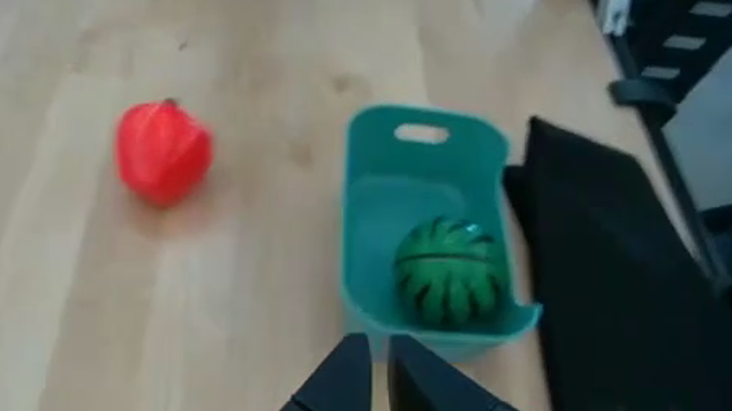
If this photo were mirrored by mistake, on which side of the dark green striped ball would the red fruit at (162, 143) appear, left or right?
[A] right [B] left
A
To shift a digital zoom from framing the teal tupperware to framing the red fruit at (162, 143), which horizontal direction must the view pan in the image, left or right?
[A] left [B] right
A
